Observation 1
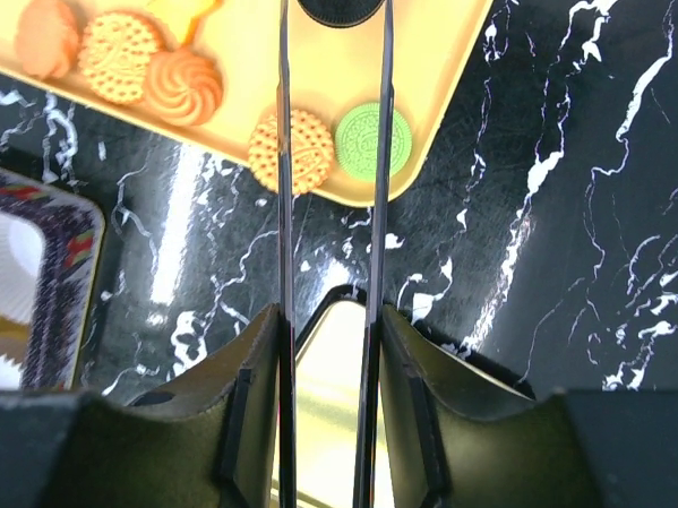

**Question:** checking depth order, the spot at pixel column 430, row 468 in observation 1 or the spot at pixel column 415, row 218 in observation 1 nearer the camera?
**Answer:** The spot at pixel column 430, row 468 in observation 1

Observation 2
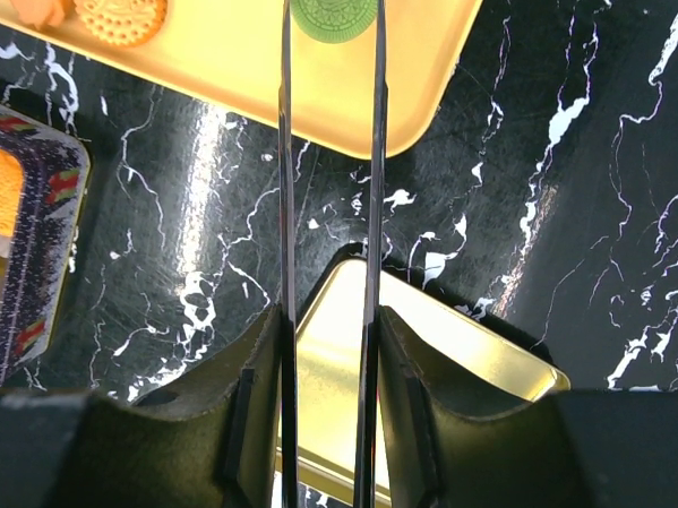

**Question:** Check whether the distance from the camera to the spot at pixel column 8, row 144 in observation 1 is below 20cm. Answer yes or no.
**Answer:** No

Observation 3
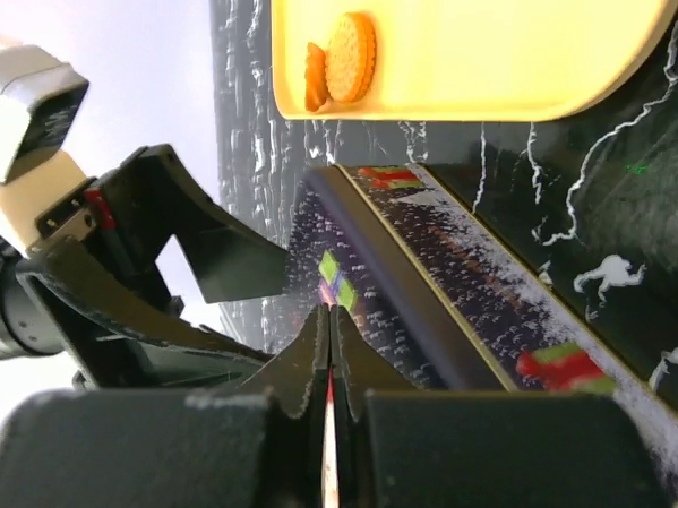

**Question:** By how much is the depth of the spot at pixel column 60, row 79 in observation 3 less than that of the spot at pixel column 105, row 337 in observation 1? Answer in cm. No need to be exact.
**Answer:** 14cm

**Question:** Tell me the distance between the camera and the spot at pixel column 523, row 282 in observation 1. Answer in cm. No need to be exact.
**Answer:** 28cm

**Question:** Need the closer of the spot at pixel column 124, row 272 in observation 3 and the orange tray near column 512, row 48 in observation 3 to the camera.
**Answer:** The orange tray near column 512, row 48 in observation 3

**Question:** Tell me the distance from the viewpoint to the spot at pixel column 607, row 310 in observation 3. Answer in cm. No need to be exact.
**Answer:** 14cm

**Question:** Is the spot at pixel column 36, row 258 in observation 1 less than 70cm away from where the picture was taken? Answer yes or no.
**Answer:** Yes

